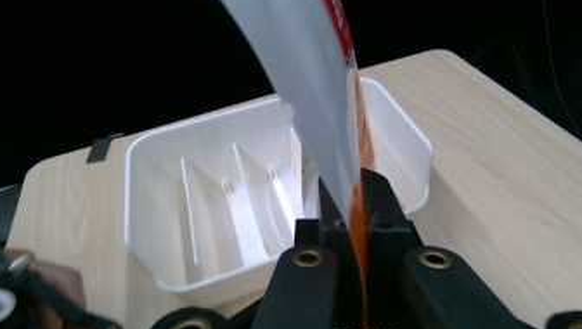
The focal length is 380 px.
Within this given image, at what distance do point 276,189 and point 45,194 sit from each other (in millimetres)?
271

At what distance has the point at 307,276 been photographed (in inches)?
2.58

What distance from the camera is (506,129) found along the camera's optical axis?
425 millimetres

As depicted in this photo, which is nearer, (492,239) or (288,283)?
(288,283)

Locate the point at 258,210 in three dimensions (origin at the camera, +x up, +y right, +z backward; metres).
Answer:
(-0.044, -0.030, -0.366)

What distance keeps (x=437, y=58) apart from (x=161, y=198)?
0.439 m

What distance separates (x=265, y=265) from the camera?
0.923 feet

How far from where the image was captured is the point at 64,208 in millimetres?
426

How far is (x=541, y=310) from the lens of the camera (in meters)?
0.273

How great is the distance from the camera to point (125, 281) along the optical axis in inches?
13.62

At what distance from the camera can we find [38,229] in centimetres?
40.9

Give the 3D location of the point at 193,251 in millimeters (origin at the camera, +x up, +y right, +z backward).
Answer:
(-77, -86, -337)

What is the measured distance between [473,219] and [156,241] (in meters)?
0.281

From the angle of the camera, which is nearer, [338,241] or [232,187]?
[338,241]

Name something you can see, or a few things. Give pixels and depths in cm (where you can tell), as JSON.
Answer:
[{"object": "pouch", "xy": [326, 90]}, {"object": "tray", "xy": [205, 196], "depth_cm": 39.0}]

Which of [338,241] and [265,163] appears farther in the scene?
[265,163]

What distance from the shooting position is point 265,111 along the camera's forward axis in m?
0.361

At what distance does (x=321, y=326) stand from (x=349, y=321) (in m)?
0.025
